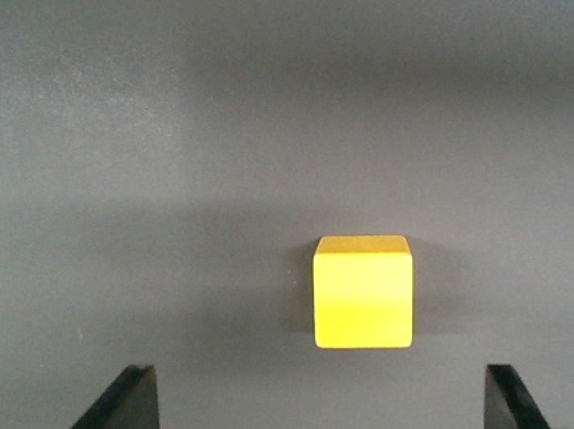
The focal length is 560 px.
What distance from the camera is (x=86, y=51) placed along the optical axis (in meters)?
0.332

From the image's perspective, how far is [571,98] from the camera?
0.301 meters

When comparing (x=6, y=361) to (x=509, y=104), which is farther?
(x=6, y=361)

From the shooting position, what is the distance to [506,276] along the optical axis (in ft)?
1.056

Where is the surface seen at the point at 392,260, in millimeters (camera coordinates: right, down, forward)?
(53, 23, 277)

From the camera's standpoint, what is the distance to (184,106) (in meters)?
0.330

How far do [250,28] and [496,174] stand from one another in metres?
0.165

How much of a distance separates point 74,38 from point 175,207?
114mm

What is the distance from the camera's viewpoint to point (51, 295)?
1.176 ft

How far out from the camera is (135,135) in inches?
13.24

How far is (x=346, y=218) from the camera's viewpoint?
0.328m

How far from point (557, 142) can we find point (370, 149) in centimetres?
10.8

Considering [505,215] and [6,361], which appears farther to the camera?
[6,361]

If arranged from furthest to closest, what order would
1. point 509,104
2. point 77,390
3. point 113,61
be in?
1. point 77,390
2. point 113,61
3. point 509,104

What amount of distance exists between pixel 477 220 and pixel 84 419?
24.9 cm

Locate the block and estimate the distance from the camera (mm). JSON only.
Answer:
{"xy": [365, 292], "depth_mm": 279}

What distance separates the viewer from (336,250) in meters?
0.291

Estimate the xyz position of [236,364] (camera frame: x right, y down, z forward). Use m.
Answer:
(-0.030, 0.091, 0.351)
